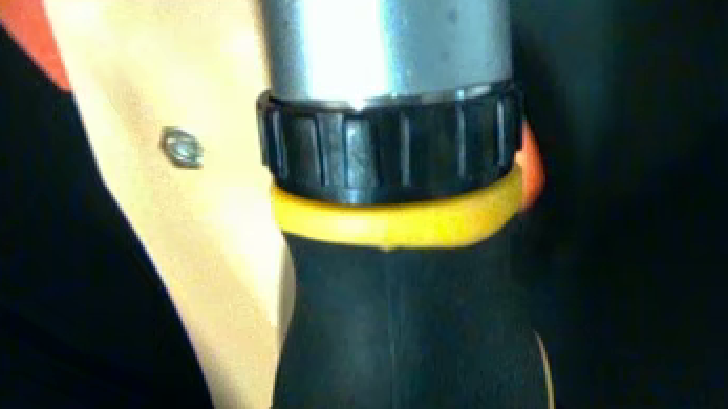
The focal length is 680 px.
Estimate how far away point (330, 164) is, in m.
0.062
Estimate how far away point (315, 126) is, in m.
0.062
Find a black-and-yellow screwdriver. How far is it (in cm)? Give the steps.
Position in the image: (414, 386)
Edges: (273, 200), (518, 189)
Size in the image = sqrt((518 - 273)**2 + (200 - 189)**2) = 245 px
True size ~ 2.4 cm
Distance from the camera = focal length * true size / size in the image = 680 * 2.4 / 245 = 6.7 cm
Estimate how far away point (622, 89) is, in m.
0.173
